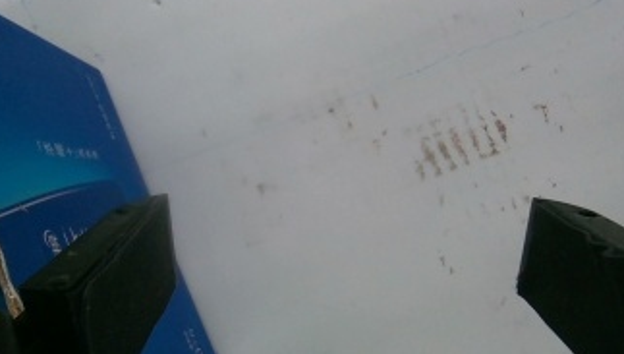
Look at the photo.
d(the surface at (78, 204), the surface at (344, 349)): 209 mm.
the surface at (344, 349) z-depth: 310 mm.
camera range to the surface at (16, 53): 204 mm.
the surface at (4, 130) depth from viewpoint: 172 mm.
